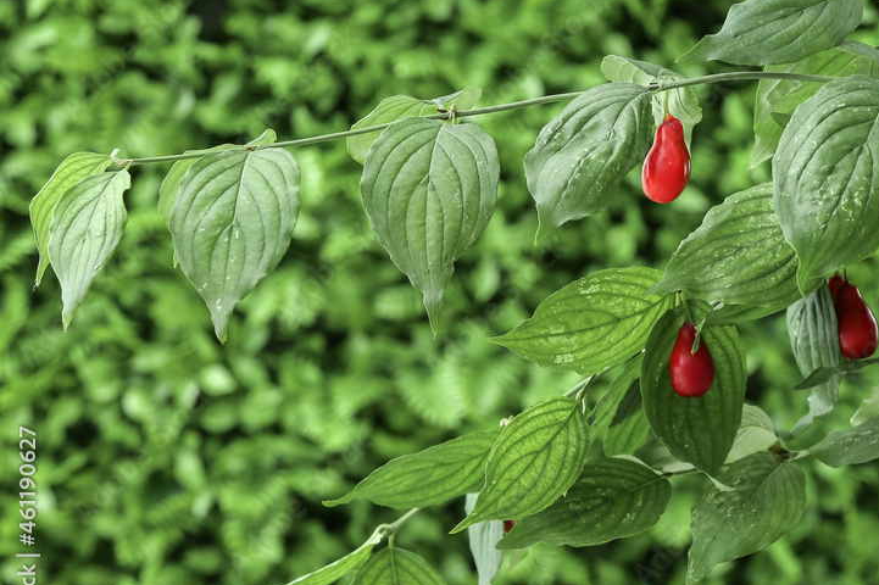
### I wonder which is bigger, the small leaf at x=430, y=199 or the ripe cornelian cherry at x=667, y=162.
small leaf

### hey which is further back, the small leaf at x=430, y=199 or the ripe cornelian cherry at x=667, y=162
ripe cornelian cherry

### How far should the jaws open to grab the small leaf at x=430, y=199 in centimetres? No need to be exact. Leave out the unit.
3

